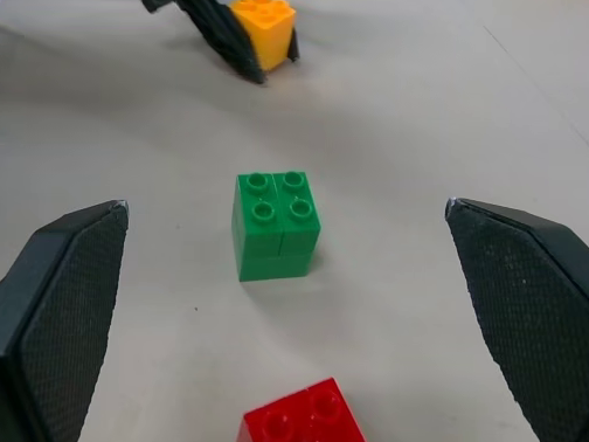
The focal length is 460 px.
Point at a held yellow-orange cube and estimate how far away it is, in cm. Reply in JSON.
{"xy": [264, 26], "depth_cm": 27.0}
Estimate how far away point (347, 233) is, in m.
0.21
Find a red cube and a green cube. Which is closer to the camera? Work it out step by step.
Red cube: pixel (307, 419), depth ≈ 12.1 cm
Green cube: pixel (276, 223), depth ≈ 17.2 cm
Comparison: 12.1 < 17.2
Closer to the camera: red cube
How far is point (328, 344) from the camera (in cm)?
17.3
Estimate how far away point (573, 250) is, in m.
0.07
